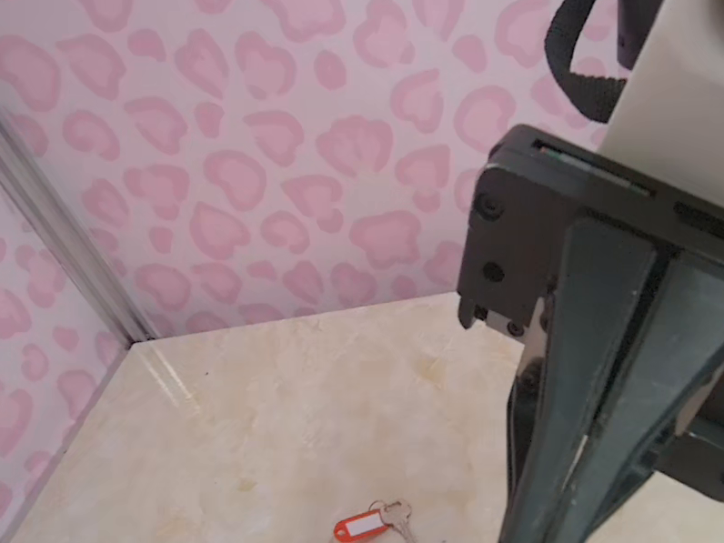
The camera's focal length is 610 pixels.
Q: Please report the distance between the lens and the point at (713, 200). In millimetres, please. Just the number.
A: 142
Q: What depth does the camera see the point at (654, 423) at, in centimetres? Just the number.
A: 11.2
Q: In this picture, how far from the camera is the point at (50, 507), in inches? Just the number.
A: 26.4
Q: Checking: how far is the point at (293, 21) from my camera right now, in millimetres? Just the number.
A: 669
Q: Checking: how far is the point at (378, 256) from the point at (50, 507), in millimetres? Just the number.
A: 434
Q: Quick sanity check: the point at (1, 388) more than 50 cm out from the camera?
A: Yes.
